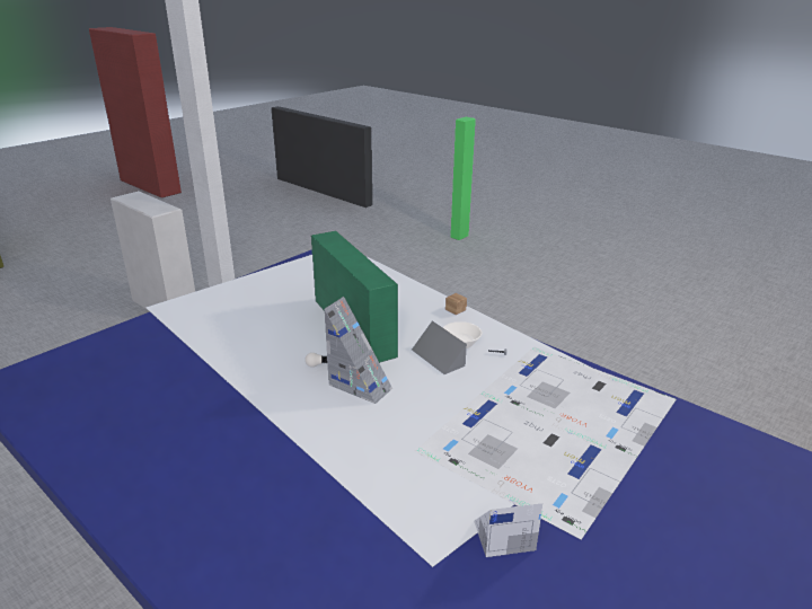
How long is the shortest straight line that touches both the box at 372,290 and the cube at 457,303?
13.6 cm

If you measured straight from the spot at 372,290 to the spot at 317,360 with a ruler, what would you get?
13.2 cm

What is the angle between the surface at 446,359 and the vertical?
45°

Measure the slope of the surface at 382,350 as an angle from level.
90°

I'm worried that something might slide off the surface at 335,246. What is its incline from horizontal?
0°

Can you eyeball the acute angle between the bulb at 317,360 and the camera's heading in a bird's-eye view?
87°

